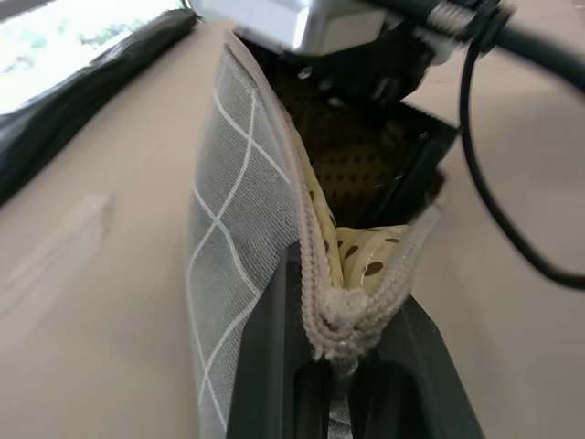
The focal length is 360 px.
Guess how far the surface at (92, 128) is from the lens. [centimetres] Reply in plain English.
The distance from the camera to the surface at (92, 128) is 42.2cm.
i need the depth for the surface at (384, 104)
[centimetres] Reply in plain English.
Relative to the camera, the surface at (384, 104) sits at a depth of 14.5cm.
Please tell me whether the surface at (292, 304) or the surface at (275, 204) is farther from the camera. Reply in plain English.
Checking the surface at (292, 304) against the surface at (275, 204), the farther from the camera turns out to be the surface at (275, 204).
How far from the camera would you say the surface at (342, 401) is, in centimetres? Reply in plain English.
The z-distance from the camera to the surface at (342, 401) is 6.6cm.
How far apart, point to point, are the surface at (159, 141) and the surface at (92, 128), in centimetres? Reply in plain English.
A string stretched from the surface at (159, 141) to the surface at (92, 128) would measure 13.2cm.
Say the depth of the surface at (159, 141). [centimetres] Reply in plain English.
The range from the camera to the surface at (159, 141) is 35.0cm.
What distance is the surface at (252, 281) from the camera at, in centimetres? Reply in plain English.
The surface at (252, 281) has a depth from the camera of 9.9cm.
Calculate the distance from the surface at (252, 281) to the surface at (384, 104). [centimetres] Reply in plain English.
The estimated distance from the surface at (384, 104) to the surface at (252, 281) is 9.2cm.
